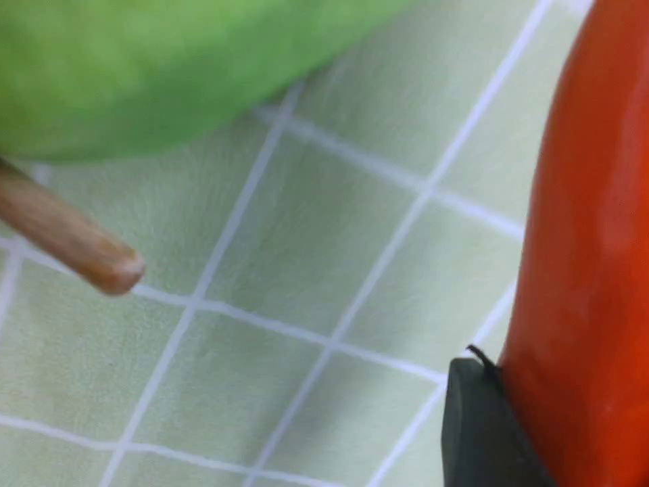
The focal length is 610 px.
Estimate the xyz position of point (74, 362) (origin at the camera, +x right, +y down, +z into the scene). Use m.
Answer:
(-0.060, 0.029, 0.149)

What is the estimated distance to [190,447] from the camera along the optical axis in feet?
0.56

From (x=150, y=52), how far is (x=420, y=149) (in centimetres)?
6.9

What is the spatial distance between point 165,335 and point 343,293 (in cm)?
4.5

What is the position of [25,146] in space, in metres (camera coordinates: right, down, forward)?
(-0.044, -0.014, 0.091)

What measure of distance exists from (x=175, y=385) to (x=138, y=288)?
1.23 inches

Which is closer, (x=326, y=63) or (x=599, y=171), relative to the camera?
(x=599, y=171)

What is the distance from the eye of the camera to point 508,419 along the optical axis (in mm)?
92

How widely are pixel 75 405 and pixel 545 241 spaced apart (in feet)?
0.41

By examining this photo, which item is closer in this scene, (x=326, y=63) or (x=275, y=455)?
(x=326, y=63)

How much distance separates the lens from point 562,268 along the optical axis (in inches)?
3.22

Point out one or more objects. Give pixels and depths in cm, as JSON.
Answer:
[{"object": "long red pepper", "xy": [623, 202], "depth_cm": 7.5}]

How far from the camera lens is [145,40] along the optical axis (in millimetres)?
84

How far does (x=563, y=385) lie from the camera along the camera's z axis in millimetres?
84

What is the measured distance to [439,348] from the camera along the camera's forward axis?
0.17m

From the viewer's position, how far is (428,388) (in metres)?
0.18

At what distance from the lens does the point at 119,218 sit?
132 millimetres
